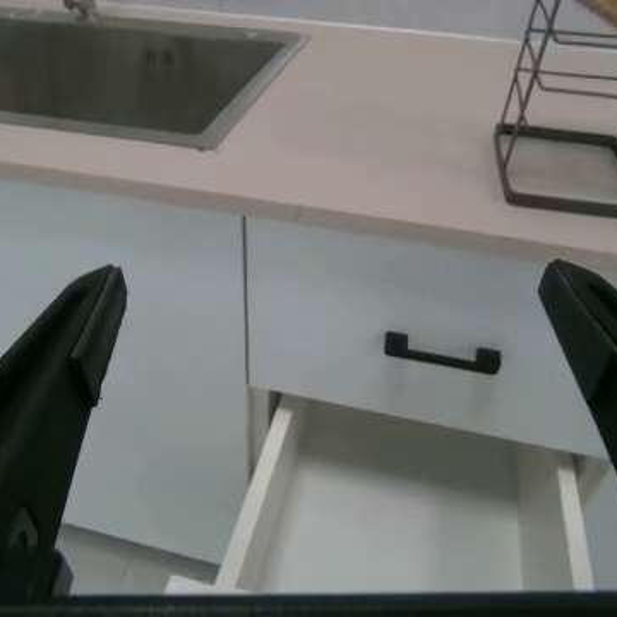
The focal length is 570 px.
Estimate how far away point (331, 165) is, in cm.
49.6
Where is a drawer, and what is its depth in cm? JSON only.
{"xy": [398, 504], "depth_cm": 69.6}
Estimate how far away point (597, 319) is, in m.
0.11
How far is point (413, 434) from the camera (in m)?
0.77
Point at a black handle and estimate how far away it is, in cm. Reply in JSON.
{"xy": [482, 365], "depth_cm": 49.1}
